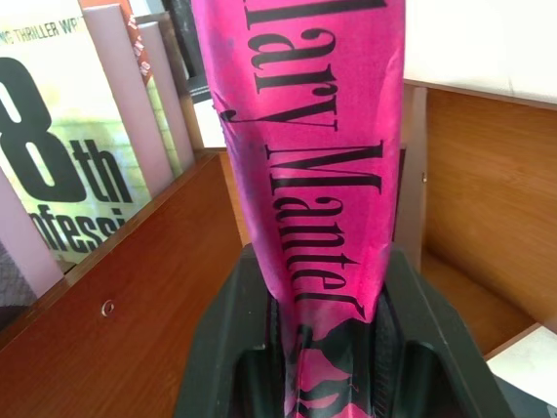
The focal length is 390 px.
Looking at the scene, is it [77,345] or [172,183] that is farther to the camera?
[172,183]

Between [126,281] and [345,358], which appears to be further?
[126,281]

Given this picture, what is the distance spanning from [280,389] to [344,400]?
0.017m

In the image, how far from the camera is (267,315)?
6.5cm

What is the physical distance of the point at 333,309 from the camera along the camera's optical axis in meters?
0.068

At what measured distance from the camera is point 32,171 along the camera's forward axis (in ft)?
0.806

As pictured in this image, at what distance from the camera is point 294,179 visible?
6.0 cm

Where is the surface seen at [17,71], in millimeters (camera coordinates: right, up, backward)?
(-142, 75, -208)

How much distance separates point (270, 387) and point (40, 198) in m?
0.256

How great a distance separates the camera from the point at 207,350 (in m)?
0.060

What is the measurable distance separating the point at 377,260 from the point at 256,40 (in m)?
0.039

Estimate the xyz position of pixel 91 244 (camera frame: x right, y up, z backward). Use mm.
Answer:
(-134, -25, -272)

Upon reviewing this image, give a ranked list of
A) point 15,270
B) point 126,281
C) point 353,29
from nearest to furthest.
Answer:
point 353,29
point 15,270
point 126,281

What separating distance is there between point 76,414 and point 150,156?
149mm

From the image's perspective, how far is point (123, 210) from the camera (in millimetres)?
248

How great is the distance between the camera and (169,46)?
0.854 ft

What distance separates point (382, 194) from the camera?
0.198ft

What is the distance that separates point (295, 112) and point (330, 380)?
5.2 centimetres

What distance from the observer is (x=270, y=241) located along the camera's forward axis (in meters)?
0.063

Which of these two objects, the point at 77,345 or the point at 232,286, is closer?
the point at 232,286

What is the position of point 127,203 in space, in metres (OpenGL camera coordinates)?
(-0.096, 0.003, -0.244)

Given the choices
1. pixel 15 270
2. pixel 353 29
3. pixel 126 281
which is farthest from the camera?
pixel 126 281

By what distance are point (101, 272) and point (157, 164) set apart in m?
0.078
